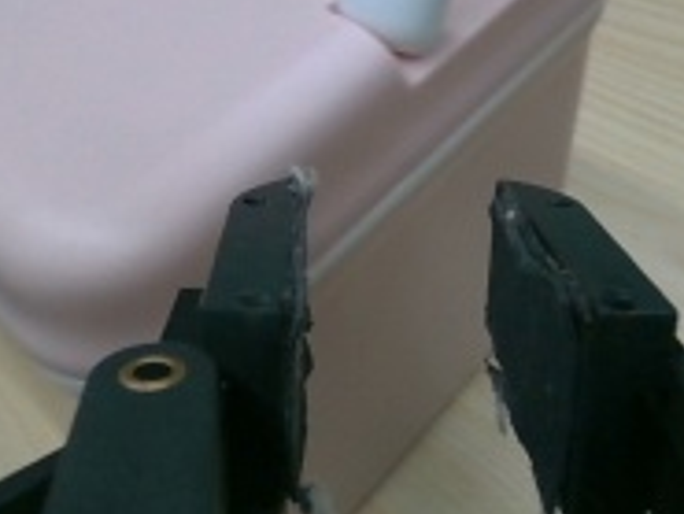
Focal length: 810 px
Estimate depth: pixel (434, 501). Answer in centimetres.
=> That's 24.6 centimetres.
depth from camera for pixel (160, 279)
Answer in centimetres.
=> Around 12.6 centimetres.
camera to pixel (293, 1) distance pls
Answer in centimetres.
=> Somewhere near 15.1 centimetres.
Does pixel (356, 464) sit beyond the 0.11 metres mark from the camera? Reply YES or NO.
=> YES.
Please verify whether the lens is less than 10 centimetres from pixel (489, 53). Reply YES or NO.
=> NO.
